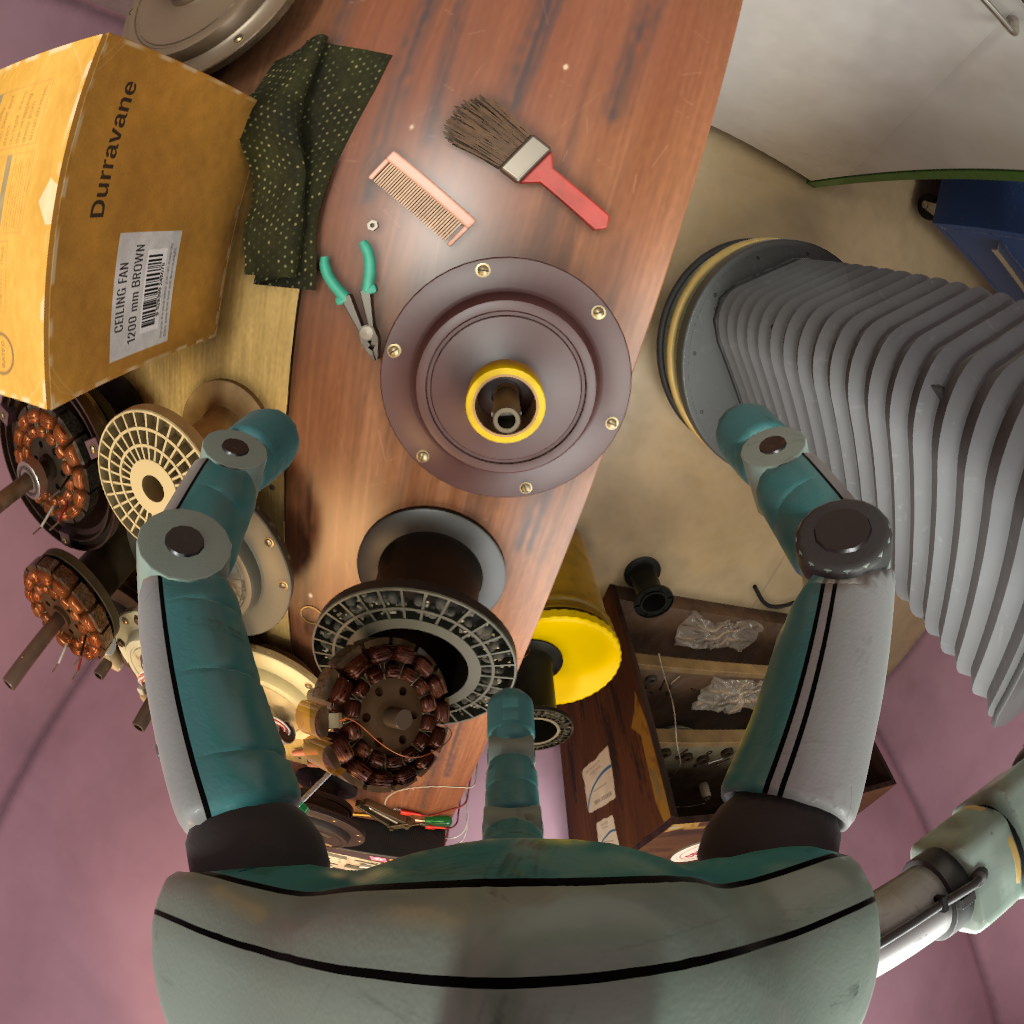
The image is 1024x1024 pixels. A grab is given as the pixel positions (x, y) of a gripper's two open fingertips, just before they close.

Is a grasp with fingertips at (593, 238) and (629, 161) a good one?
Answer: No

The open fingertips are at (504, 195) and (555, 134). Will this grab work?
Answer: Yes

